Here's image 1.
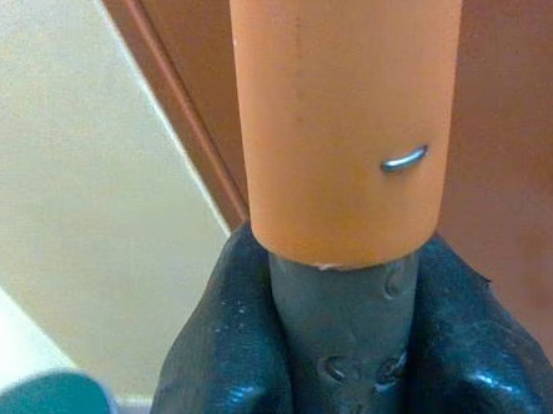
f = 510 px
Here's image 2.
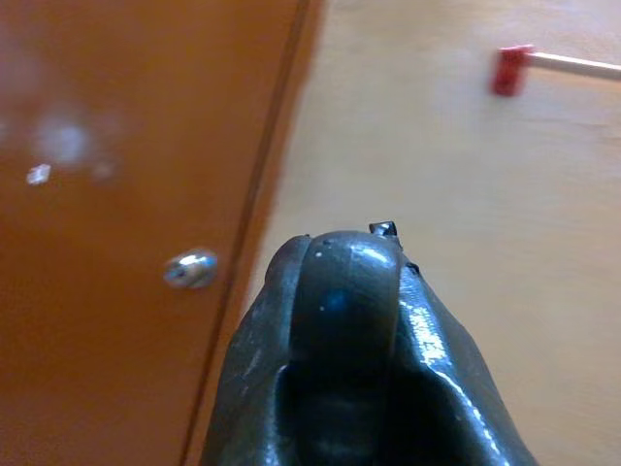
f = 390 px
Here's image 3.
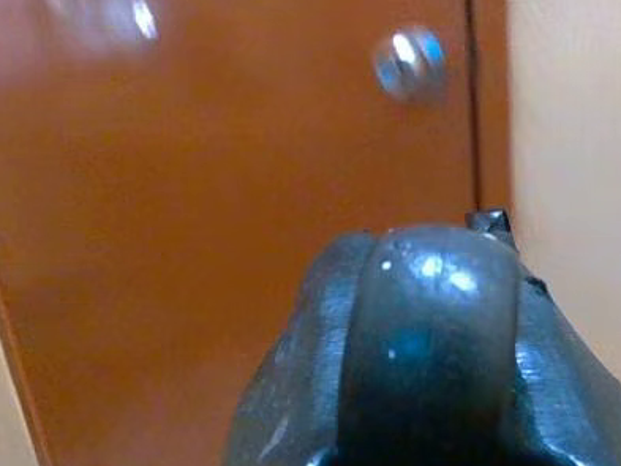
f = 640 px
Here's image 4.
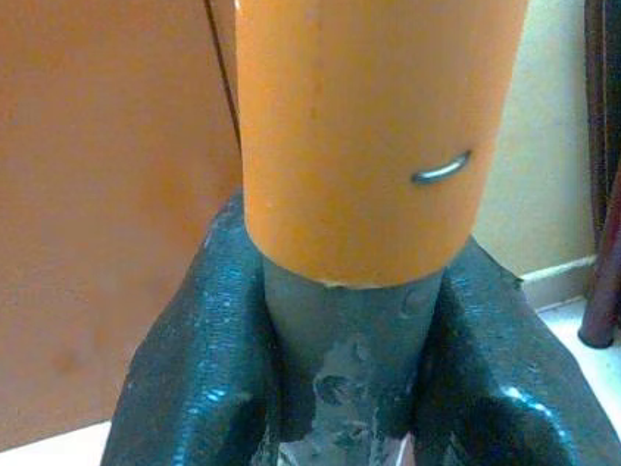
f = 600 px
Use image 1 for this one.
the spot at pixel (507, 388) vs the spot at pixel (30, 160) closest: spot at pixel (507, 388)
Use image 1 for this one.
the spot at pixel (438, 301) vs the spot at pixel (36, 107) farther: spot at pixel (36, 107)
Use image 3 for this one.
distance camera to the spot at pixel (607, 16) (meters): 0.51
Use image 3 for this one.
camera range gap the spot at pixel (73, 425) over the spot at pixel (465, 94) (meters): 0.49
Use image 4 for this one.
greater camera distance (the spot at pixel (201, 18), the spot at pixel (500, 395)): spot at pixel (201, 18)
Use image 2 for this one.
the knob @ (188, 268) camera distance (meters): 0.59
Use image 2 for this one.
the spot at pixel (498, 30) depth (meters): 0.52
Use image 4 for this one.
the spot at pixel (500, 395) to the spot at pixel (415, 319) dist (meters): 0.01
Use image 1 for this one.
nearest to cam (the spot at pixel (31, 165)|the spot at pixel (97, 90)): spot at pixel (97, 90)
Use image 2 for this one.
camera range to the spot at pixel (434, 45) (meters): 0.54
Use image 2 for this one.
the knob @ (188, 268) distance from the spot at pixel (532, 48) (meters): 0.56
